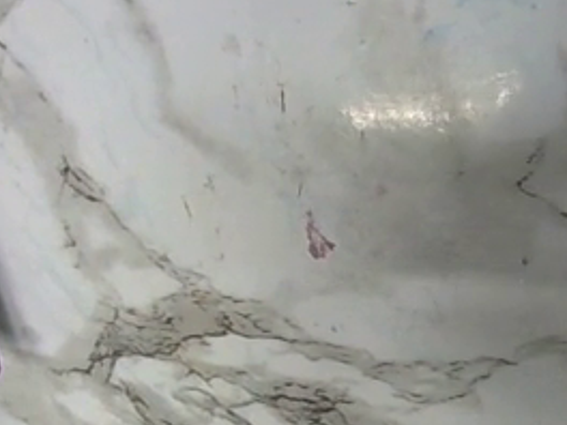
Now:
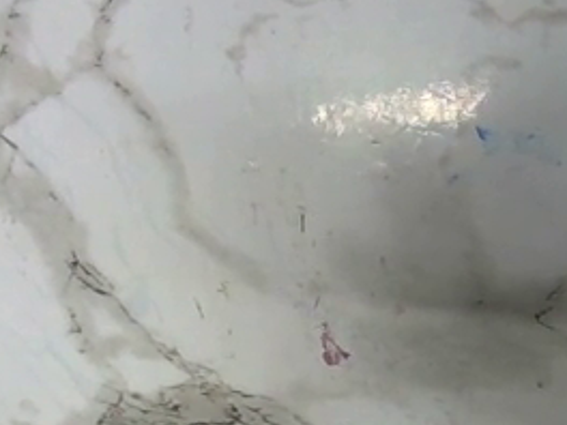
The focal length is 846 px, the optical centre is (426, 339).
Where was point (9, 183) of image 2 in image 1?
[0, 87]
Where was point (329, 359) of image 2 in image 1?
[315, 252]
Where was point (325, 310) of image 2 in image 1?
[309, 197]
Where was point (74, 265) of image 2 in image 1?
[65, 171]
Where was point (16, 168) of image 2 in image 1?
[6, 70]
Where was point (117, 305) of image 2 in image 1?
[108, 212]
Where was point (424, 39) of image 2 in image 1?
out of view
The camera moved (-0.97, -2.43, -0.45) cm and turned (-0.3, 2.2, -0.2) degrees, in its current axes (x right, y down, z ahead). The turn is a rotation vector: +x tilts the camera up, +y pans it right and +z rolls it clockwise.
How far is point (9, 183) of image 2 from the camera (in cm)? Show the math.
Same point in image 1: (0, 87)
Lens distortion: small
Corrected for the turn = (0, 87) rotated by (0.3, -2.2, 0.2) degrees = (-41, 75)
Shift in y = 75 − 183 = -108 px
Pixels from centre = 75 − 339 = -264 px
Depth = (focal length × move down − pixels from centre × move ahead) / shift = (846 × (-2.43) − (-264) × (-0.45)) / (-108) = (-2055.78 − 118.8) / (-108) = -2174.58 / (-108) = 20.1 cm
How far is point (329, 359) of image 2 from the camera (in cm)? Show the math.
Same point in image 1: (315, 252)
Lens distortion: small
Corrected for the turn = (315, 252) rotated by (0.3, -2.2, 0.2) degrees = (282, 247)
Shift in y = 247 − 359 = -112 px
Pixels from centre = 247 − 339 = -92 px
Depth = (focal length × move down − pixels from centre × move ahead) / shift = (846 × (-2.43) − (-92) × (-0.45)) / (-112) = (-2055.78 − 41.4) / (-112) = -2097.18 / (-112) = 18.7 cm
